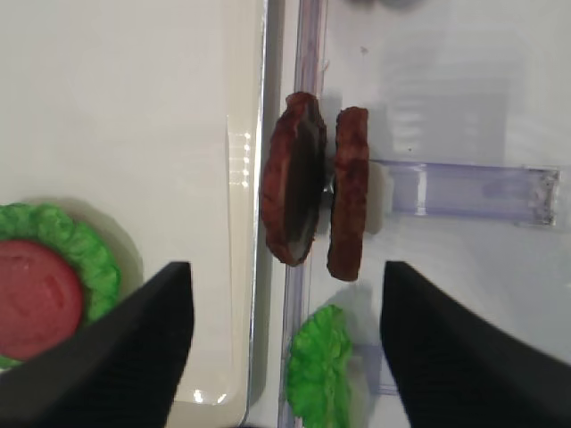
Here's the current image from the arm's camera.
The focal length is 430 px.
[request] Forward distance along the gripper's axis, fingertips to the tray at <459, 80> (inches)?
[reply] To be level with the tray at <459, 80>, the gripper must still advance 7 inches.
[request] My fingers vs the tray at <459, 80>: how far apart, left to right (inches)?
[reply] The horizontal offset in the image from the tool tip to the tray at <459, 80> is 4 inches to the right.
